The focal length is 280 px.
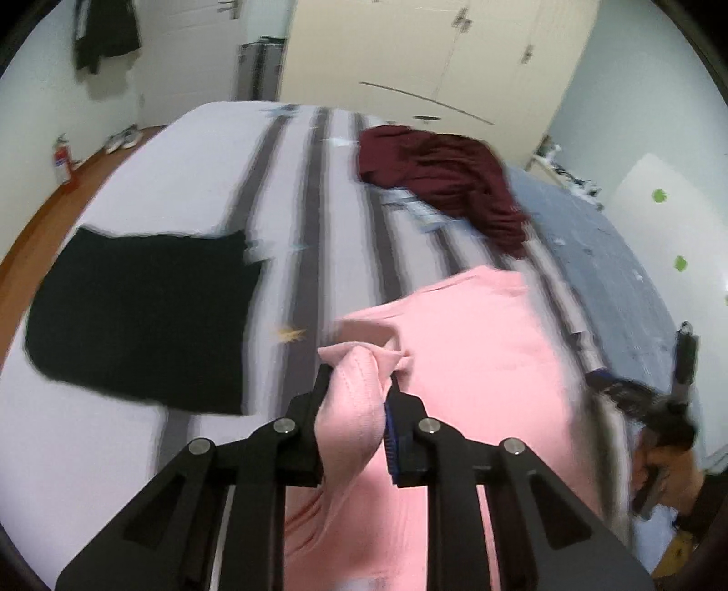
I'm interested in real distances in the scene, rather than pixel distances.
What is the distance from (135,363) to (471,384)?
0.949 feet

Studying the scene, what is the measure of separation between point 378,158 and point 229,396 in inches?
17.62

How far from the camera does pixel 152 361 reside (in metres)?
0.160

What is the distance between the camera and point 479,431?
0.710ft

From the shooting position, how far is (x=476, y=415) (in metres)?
0.226

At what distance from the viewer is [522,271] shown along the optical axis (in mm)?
395

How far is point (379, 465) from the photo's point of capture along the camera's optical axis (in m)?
0.182

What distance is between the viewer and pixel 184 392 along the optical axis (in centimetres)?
16.9

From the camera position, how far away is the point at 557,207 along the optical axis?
696 millimetres

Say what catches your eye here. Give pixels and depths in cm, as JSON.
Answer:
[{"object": "folded black garment", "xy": [140, 318], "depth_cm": 17.0}]

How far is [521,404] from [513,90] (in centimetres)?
165.3

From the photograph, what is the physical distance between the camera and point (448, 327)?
284 millimetres

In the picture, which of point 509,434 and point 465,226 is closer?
point 509,434

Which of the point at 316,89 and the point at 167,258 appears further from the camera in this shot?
the point at 316,89

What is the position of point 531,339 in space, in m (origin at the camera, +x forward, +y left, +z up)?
(0.303, -0.221, -0.052)

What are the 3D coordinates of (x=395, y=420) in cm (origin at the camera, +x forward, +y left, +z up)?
(8.2, -1.2, -3.8)

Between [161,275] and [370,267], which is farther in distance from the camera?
[370,267]

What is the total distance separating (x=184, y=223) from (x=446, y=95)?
143.9cm
